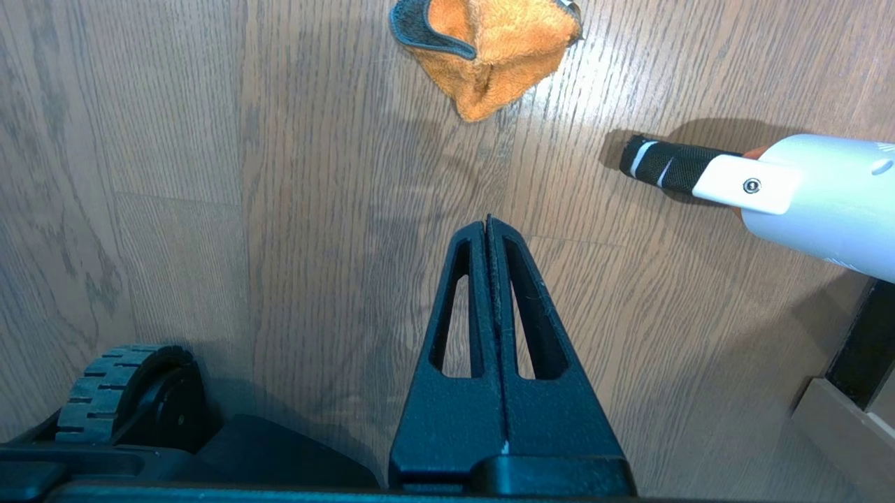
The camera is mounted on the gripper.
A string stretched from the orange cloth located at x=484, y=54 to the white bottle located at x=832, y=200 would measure twenty-four centimetres.
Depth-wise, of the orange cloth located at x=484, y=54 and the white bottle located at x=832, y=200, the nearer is the white bottle.
